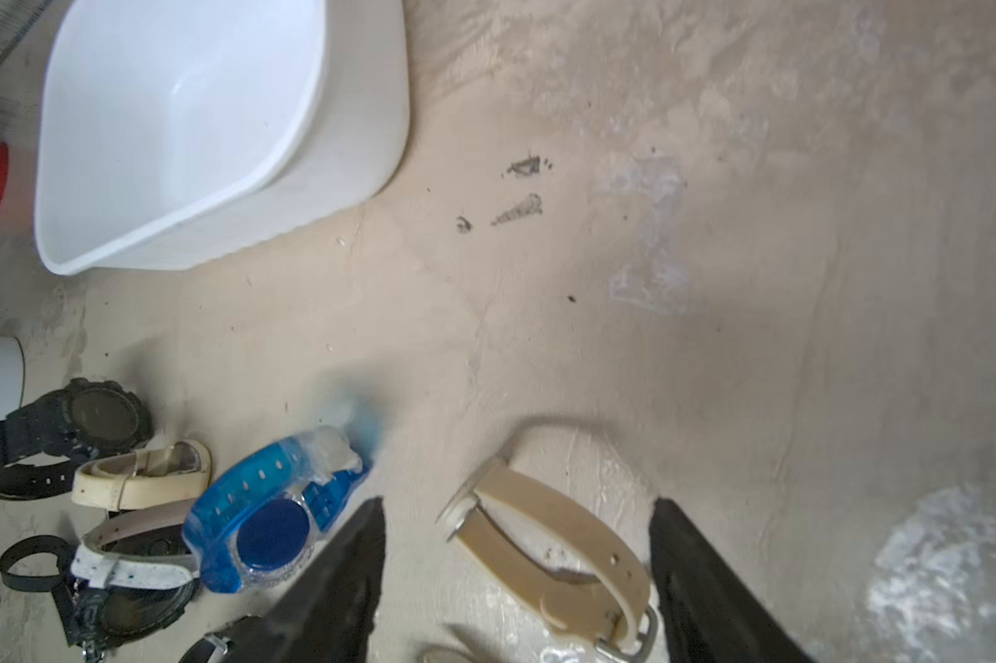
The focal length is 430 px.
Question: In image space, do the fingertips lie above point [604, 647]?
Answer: Yes.

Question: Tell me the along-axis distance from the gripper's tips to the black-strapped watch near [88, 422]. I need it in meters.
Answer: Around 0.136 m to go.

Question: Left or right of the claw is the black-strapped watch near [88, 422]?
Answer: Easy: left.

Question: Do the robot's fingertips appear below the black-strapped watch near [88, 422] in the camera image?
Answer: Yes.

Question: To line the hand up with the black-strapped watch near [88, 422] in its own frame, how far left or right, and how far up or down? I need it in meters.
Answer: Go 0.267 m left and 0.099 m down.

